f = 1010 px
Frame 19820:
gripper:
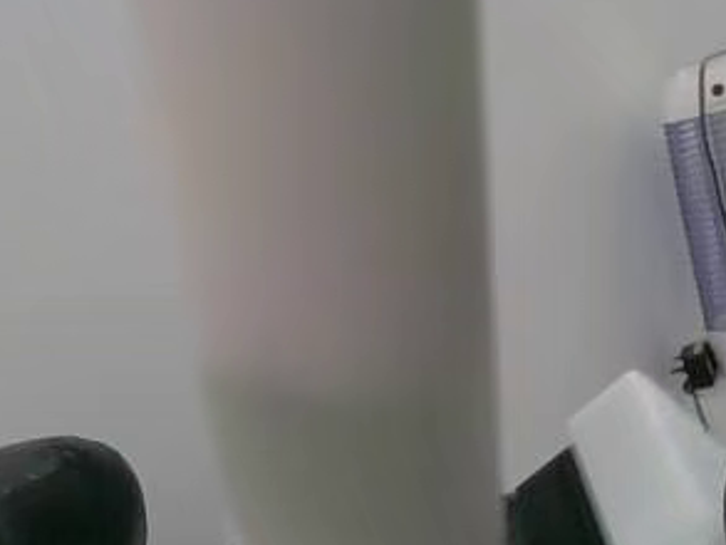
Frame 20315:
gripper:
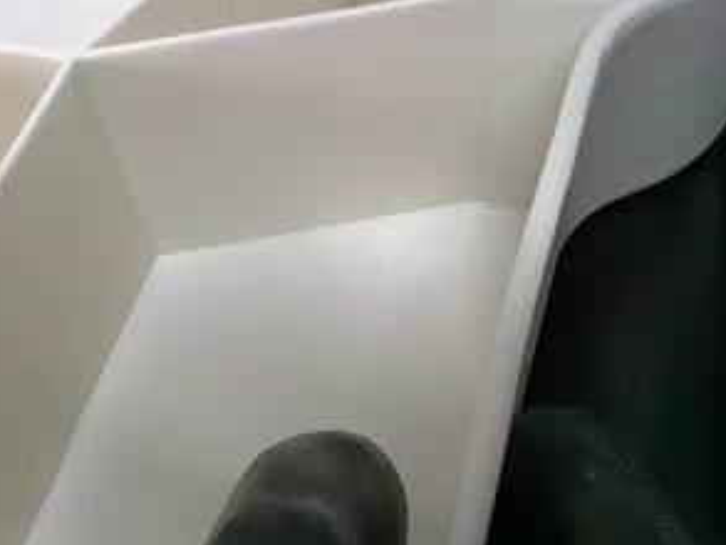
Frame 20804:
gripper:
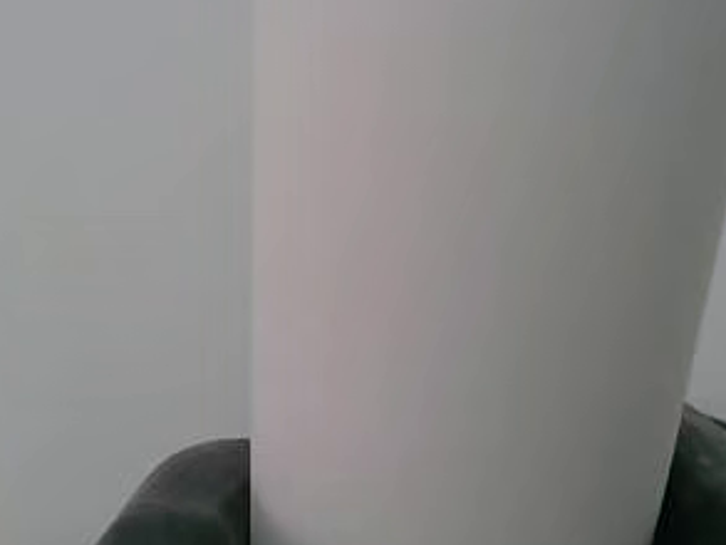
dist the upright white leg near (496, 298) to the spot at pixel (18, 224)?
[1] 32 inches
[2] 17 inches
[2] 17 inches
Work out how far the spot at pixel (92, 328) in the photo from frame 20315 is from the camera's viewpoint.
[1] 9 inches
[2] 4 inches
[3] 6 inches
[3] 6 inches
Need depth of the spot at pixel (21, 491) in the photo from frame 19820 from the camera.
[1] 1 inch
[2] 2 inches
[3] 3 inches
[3] 3 inches
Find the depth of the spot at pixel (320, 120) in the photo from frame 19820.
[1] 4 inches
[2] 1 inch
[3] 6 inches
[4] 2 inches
[1] 4 inches
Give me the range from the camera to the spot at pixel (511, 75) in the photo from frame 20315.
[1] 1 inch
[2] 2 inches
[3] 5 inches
[3] 5 inches
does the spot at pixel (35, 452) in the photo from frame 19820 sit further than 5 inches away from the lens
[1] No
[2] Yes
[1] No
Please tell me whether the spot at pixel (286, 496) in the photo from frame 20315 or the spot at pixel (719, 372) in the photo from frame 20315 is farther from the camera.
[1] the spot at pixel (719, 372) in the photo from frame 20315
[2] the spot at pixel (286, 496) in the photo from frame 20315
[1] the spot at pixel (719, 372) in the photo from frame 20315
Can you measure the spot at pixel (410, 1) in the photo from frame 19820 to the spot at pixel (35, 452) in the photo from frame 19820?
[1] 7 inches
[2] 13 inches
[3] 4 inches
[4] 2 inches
[4] 2 inches
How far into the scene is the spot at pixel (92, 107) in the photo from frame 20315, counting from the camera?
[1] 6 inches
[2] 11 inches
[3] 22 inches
[1] 6 inches
